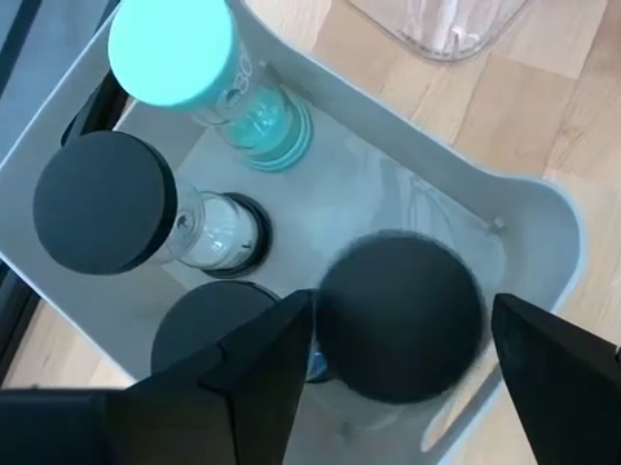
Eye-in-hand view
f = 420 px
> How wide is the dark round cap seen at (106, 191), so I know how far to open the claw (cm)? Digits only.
4.6
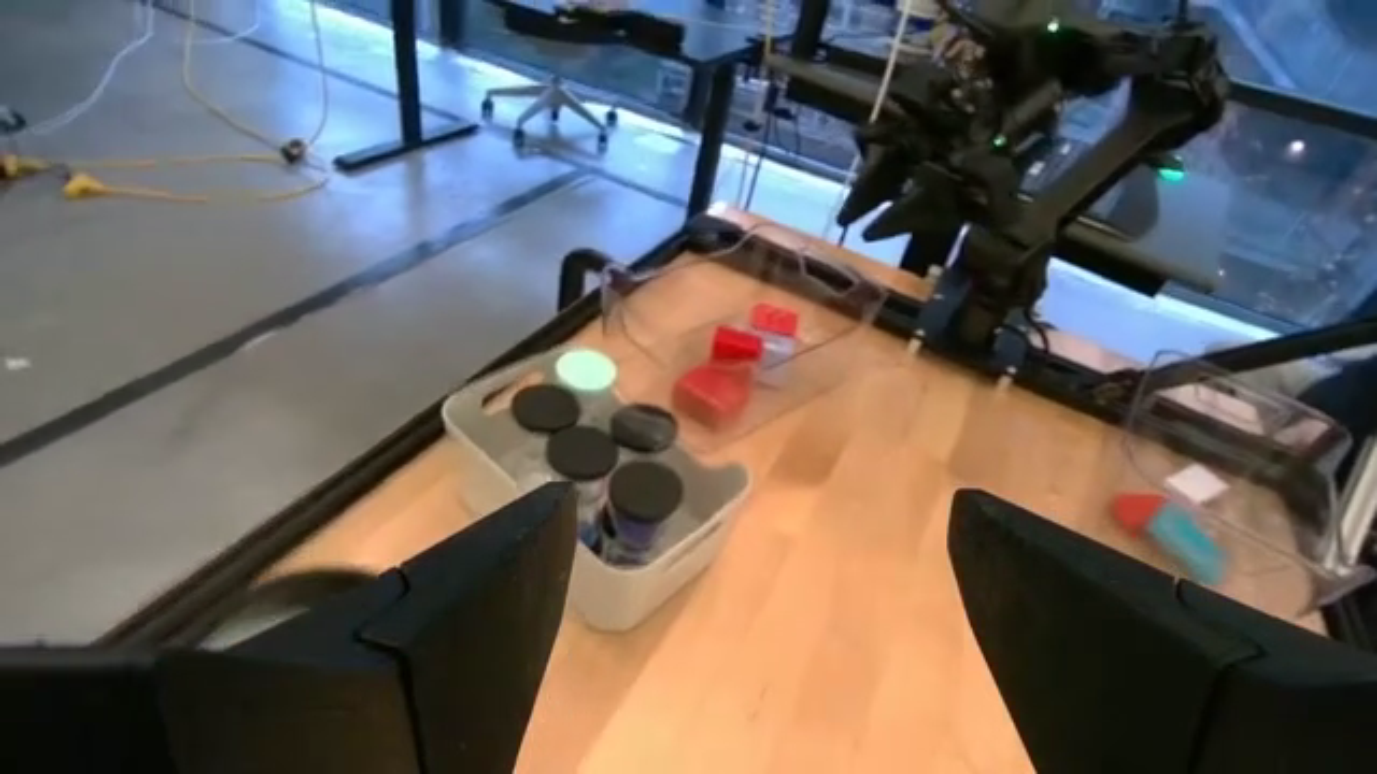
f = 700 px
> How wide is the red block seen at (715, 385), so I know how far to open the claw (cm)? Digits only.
6.7
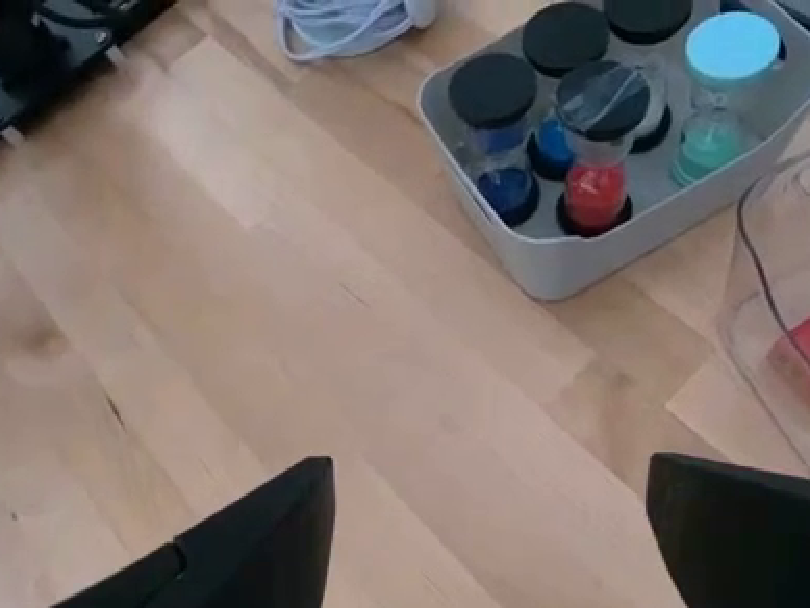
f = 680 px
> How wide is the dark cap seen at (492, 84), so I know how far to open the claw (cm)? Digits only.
4.6
